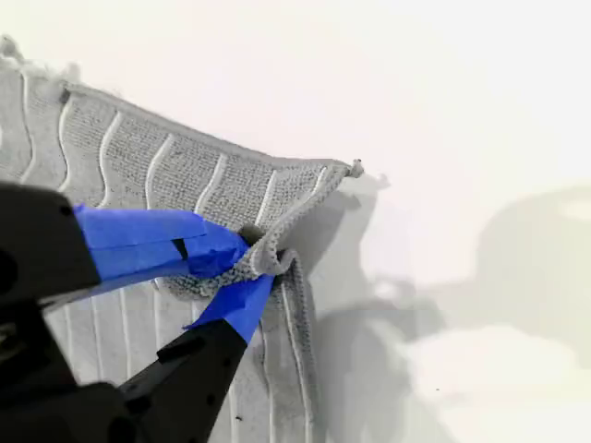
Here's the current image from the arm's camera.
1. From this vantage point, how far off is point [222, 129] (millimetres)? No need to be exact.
178
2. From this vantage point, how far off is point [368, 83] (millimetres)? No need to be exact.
147
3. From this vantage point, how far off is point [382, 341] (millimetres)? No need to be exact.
174
